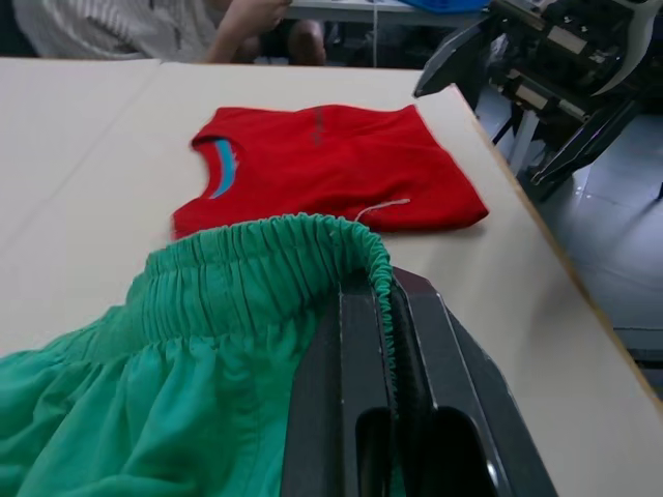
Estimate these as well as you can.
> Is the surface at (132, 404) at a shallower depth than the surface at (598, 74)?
Yep.
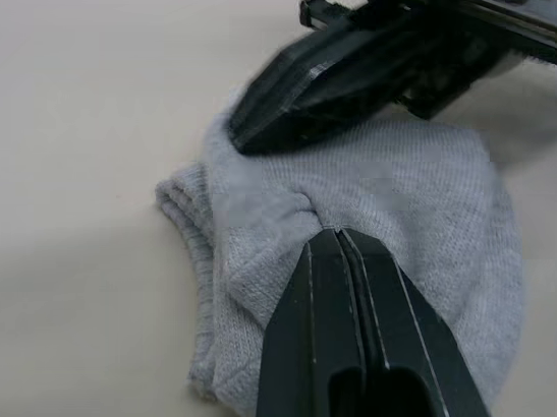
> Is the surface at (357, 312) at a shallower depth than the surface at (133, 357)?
Yep.
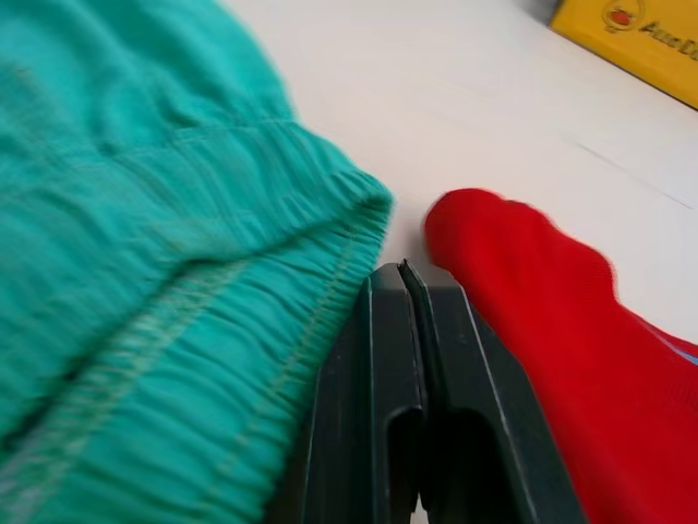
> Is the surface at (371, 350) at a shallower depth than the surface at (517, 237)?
Yep.
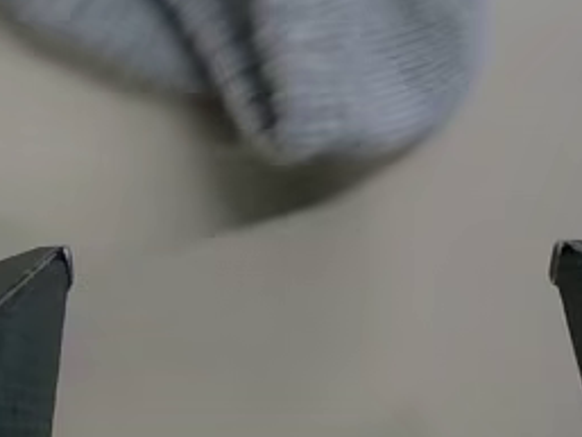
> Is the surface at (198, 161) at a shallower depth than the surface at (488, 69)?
Yep.
